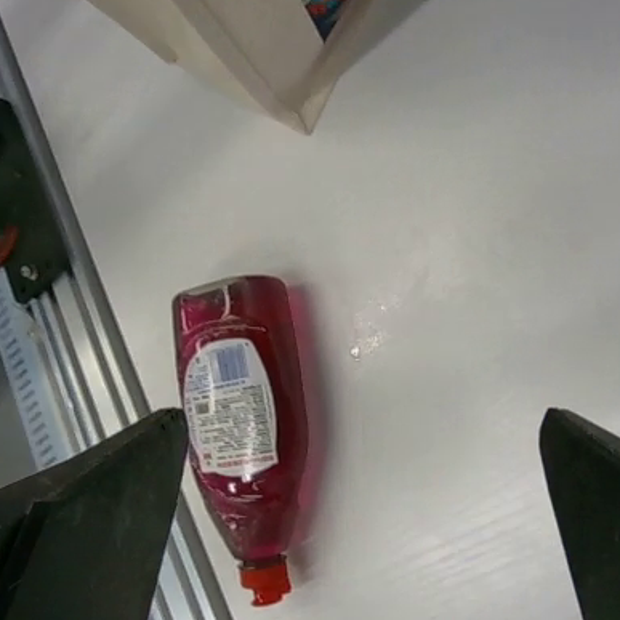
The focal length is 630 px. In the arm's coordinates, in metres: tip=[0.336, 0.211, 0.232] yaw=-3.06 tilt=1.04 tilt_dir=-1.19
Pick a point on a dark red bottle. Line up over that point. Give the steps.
Dark red bottle: at (239, 366)
Spot straight below the gripper: (545, 412)
Gap right in the image ~ -0.175 m
Gap up in the image ~ 0.030 m
Image right, in the arm's axes = (cos(yaw), sin(yaw)) = (cos(-3.06), sin(-3.06)) = (-0.997, -0.082)
Image up, in the arm's axes = (-sin(yaw), cos(yaw)) = (0.082, -0.997)
Move = gap right * image right + gap up * image up = -0.175 * (-0.997, -0.082) + 0.030 * (0.082, -0.997) = (0.177, -0.016) m
Target = tip + move = (0.336, 0.211) + (0.177, -0.016) = (0.513, 0.195) m
Distance to move = sqrt(0.177**2 + (-0.016)**2) = 0.178 m
Lined up before the move (within 0.02 m)? 0.178 >= 0.02, so no
